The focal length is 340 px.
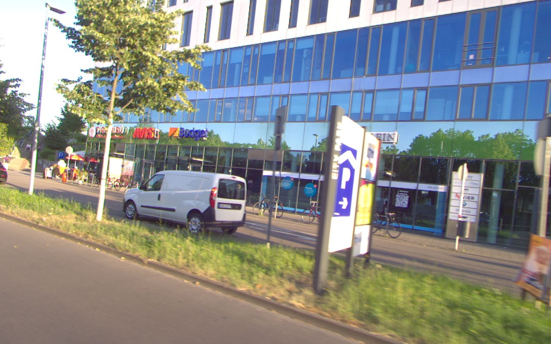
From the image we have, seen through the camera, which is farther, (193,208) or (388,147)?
(388,147)

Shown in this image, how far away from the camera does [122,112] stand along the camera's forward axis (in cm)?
951

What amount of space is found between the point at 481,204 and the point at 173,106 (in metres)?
14.3

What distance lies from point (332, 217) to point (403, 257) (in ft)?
20.0

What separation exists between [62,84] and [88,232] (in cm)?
517

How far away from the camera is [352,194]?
634 cm

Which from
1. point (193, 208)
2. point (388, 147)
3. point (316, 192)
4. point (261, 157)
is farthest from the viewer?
point (261, 157)

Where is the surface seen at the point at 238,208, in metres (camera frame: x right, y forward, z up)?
(-1.15, 10.47, -1.11)

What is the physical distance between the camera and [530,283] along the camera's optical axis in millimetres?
5067

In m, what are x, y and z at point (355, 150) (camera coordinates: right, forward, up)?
(1.49, 6.32, 0.38)

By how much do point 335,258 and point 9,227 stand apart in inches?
310

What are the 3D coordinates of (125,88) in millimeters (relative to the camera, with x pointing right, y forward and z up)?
(-4202, 9526, 2240)

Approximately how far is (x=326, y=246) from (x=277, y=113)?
351 centimetres

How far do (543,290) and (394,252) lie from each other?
6499 millimetres

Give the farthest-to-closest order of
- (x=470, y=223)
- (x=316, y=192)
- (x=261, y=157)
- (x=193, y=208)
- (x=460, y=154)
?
(x=261, y=157), (x=316, y=192), (x=460, y=154), (x=470, y=223), (x=193, y=208)

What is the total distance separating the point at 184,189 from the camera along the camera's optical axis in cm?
1028

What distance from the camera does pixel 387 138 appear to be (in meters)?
18.0

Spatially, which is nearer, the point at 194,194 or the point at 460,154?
the point at 194,194

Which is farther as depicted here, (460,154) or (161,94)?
(460,154)

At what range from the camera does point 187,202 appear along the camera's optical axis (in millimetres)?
10103

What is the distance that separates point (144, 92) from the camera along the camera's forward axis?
9.07 metres

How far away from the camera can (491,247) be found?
14915 millimetres

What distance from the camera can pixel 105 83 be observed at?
9614 mm
